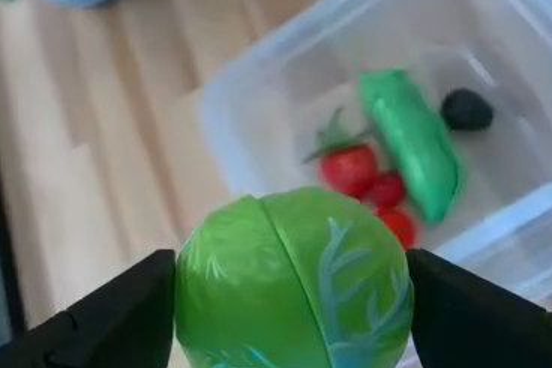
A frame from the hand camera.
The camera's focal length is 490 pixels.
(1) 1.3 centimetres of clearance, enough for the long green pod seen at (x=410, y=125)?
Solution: No
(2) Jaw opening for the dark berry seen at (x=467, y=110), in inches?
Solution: 1.0 inches
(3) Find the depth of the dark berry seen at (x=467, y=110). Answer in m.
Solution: 0.256 metres
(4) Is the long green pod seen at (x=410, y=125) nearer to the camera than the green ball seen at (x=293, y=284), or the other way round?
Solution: The green ball
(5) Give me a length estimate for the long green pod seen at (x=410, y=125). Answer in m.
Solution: 0.082 metres
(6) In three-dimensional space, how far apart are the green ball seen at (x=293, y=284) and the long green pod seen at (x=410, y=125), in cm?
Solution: 18.8 centimetres
